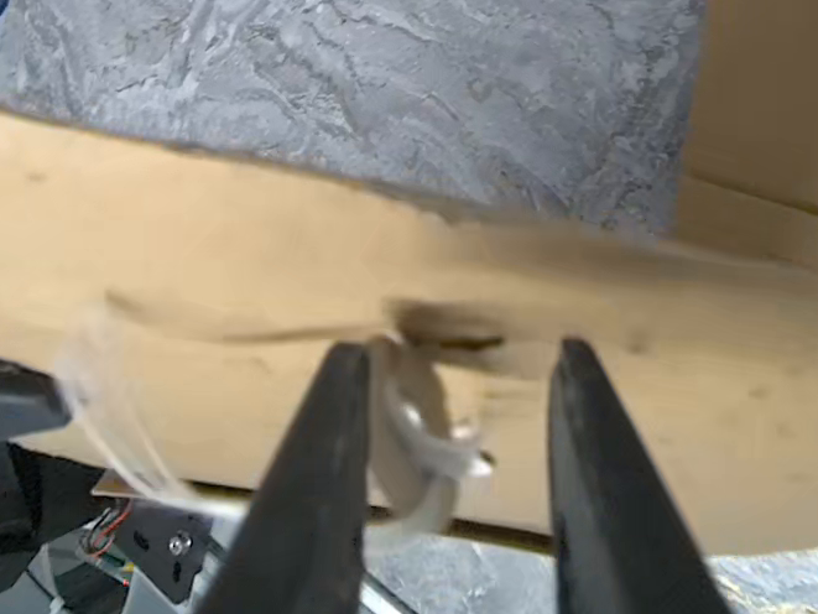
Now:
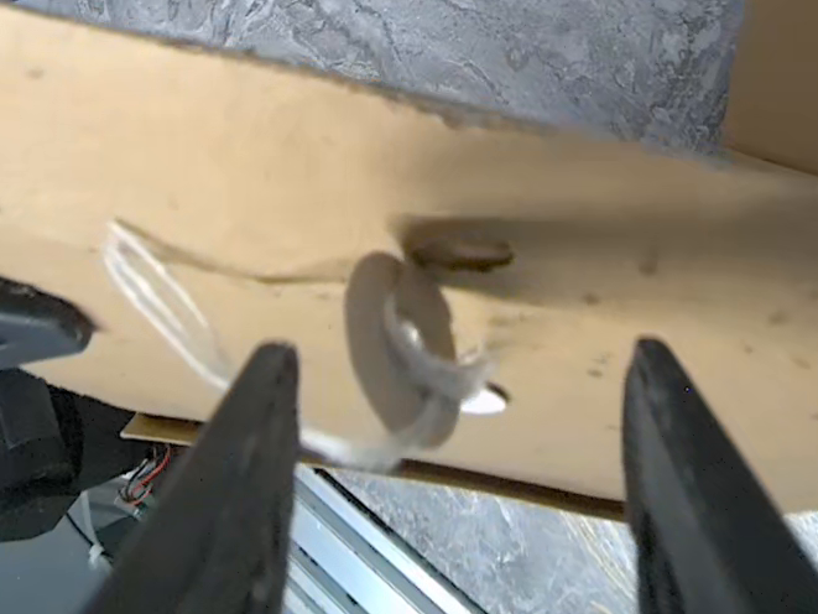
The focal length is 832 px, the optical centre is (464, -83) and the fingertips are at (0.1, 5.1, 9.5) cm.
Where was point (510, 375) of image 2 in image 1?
[498, 442]
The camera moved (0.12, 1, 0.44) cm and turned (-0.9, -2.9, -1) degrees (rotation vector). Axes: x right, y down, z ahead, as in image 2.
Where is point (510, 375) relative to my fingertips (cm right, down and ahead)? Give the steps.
Same point in image 1: (498, 442)
Lens distortion: small, but non-square pixels can throw off triangulation
Estimated depth ~ 15.7 cm
Right of the camera ~ 0.9 cm
Down from the camera ~ 8.1 cm
Offset = (right, down, depth) - fingertips = (0.9, 8.1, 15.7) - (0.1, 5.1, 9.5) = (0.8, 3.0, 6.2) cm
Between the fingers? no
